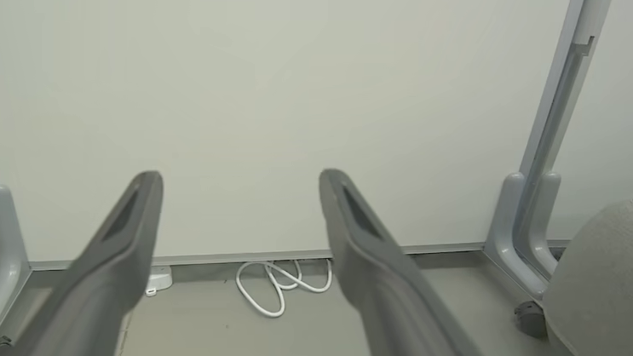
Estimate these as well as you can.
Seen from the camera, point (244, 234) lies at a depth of 80.7 cm.
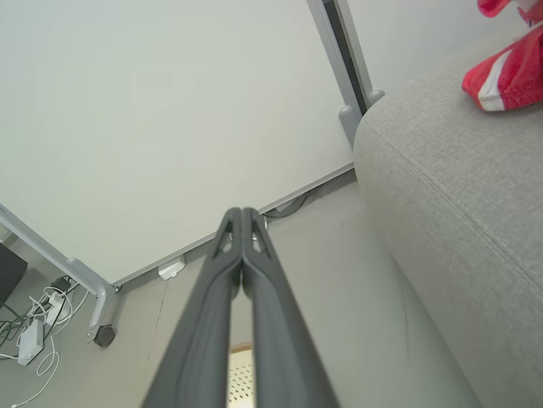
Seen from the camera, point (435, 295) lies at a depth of 31.5 cm.
